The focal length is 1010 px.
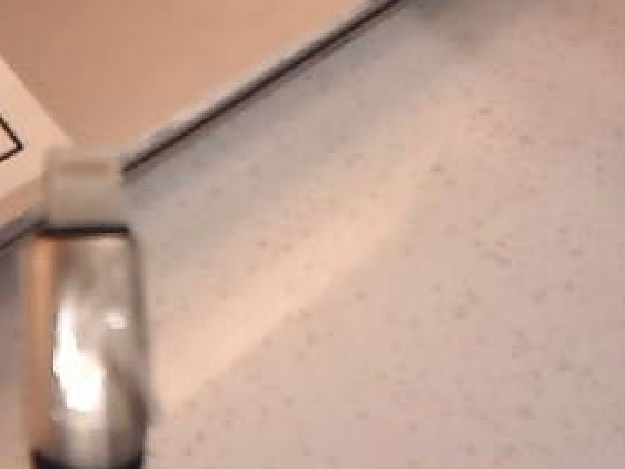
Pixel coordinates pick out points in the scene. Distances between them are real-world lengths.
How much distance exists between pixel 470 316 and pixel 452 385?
0.049 ft

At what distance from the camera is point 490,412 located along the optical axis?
19.4 centimetres

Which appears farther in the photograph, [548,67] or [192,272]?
[548,67]

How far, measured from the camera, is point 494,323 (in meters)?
0.202

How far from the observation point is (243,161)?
0.204 metres

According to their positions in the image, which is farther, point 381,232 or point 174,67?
point 381,232

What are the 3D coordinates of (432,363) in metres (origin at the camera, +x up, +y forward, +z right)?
(-0.024, 0.195, 0.022)

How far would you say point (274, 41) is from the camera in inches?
7.59

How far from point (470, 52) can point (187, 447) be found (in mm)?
113

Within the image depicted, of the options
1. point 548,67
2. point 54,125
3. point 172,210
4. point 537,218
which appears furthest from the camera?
point 548,67

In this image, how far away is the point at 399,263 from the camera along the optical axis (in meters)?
0.203

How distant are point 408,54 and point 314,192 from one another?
0.147 ft

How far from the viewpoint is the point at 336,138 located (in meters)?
0.212

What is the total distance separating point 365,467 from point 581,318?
56mm

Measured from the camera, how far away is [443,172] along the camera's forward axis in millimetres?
216

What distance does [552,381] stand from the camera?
0.200m

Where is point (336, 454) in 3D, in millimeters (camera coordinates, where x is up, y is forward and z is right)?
(-38, 182, 4)

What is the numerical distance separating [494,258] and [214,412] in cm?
6.7

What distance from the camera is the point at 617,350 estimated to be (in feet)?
0.680

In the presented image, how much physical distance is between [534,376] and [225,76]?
0.081 meters

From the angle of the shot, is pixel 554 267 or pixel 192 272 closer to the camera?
pixel 192 272

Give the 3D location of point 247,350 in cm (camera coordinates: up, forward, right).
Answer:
(-2.1, 18.6, -1.2)

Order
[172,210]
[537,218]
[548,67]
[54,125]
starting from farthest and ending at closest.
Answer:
[548,67], [537,218], [172,210], [54,125]
